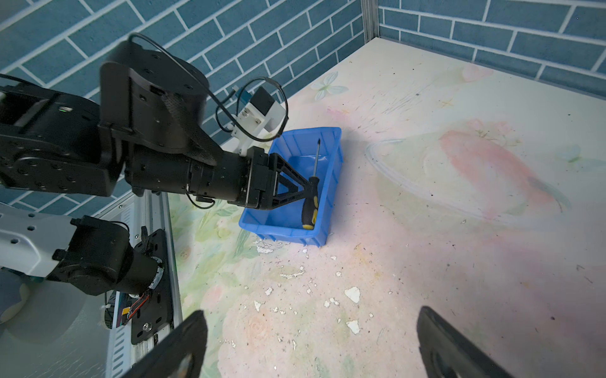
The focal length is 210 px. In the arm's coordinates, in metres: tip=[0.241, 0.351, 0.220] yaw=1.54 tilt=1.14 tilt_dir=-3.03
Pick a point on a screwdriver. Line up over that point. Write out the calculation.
Screwdriver: pixel (310, 203)
Going straight down, the gripper lands at: (359, 348)
Gap right in the image ≈ -0.036 m
Gap up in the image ≈ 0.160 m
Image right, in the arm's axes = (cos(yaw), sin(yaw)) = (cos(1.54), sin(1.54)) = (0.031, 1.000)
Image up, in the arm's axes = (-sin(yaw), cos(yaw)) = (-1.000, 0.031)
Move = gap right × image right + gap up × image up = -0.036 × (0.031, 1.000) + 0.160 × (-1.000, 0.031) = (-0.161, -0.031) m
New position = tip + move = (0.241, 0.351) + (-0.161, -0.031) = (0.080, 0.320) m
Length of the move = √((-0.161)² + (-0.031)²) = 0.164 m
Already lined up (within 0.02 m)? 0.164 ≥ 0.02, so no
